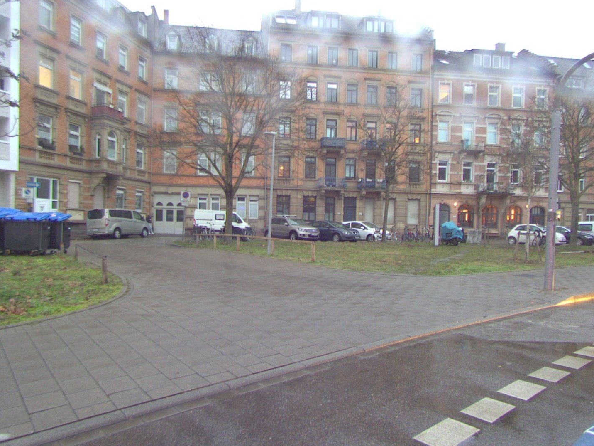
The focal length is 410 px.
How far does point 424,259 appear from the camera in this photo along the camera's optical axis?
15951 mm

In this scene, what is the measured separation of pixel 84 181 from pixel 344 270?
24.2 m

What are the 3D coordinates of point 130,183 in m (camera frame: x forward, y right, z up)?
(33.35, -13.86, 3.20)

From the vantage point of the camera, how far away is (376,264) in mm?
13628

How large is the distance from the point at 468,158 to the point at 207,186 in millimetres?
25467

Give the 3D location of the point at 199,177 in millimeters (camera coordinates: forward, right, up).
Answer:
(36829, -8877, 3945)

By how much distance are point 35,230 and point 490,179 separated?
40.3 metres

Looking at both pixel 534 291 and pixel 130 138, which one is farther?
pixel 130 138

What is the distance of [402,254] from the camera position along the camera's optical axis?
1856 cm

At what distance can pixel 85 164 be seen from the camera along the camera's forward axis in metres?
28.6

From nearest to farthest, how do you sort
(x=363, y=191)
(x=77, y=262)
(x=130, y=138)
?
(x=77, y=262) < (x=130, y=138) < (x=363, y=191)

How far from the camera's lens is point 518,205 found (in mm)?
49126

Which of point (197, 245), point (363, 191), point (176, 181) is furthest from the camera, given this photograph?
point (363, 191)

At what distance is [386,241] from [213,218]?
1497 centimetres

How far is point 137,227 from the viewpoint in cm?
2834

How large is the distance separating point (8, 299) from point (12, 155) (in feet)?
68.8

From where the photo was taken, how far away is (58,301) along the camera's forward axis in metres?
6.59

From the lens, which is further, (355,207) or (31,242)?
(355,207)

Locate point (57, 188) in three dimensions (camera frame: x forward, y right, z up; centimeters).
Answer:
(2667, -1612, 222)

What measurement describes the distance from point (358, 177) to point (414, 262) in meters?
24.8

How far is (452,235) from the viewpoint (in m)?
24.7

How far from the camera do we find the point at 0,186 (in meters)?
23.6

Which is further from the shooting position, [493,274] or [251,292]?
[493,274]
